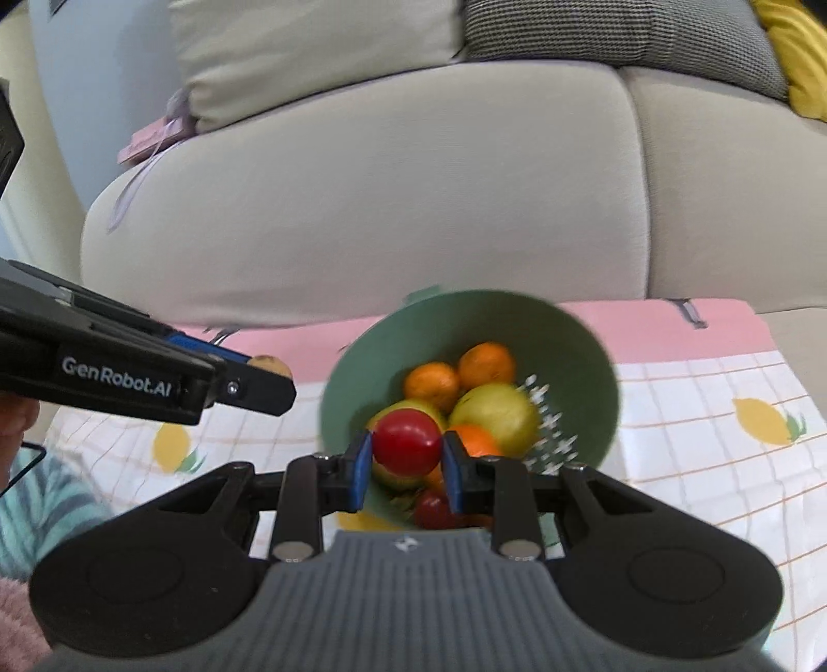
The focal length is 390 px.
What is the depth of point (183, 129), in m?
0.479
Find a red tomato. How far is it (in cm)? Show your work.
Location: (407, 441)
Edges: (404, 477), (408, 409)
Apparent size = sqrt((408 - 404)^2 + (477 - 409)^2) = 68 px
Physical size ≈ 2.3 cm
Depth = focal length * physical size / apparent size = 390 * 2.3 / 68 = 13.2 cm
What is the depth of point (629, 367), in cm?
30.0
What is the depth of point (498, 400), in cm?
23.7
